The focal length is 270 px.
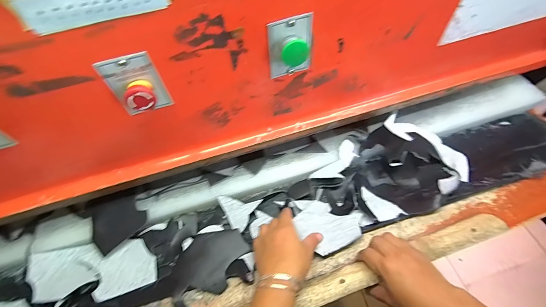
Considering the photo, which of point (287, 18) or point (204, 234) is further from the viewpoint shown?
point (204, 234)

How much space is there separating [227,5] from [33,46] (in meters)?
0.206

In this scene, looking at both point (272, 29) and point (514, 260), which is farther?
point (514, 260)

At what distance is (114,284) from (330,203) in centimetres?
40.6

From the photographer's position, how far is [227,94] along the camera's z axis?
413mm

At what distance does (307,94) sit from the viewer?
469 millimetres

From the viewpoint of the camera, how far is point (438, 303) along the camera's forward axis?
33.8 centimetres

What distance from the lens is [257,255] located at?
41.9cm

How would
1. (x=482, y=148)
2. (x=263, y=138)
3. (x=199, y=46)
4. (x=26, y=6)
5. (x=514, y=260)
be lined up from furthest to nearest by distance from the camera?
1. (x=514, y=260)
2. (x=482, y=148)
3. (x=263, y=138)
4. (x=199, y=46)
5. (x=26, y=6)

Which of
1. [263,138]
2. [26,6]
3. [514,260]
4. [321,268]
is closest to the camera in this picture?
[26,6]

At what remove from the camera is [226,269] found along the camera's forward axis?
44.9cm

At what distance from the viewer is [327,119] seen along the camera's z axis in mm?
523

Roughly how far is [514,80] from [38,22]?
0.866 metres

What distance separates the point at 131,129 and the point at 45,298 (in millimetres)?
315

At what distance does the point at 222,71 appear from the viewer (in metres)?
0.373

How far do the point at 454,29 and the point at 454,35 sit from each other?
0.012 m

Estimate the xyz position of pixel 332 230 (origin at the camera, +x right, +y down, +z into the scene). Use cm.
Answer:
(10.6, 13.7, 47.6)

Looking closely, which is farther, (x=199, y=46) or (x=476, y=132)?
(x=476, y=132)

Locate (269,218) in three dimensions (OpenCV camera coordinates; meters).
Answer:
(-0.007, 0.124, 0.507)

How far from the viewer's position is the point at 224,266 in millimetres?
451

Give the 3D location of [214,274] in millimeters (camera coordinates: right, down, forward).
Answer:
(-97, 203, 446)

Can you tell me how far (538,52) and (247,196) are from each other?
72.9cm

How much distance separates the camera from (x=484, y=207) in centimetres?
49.0
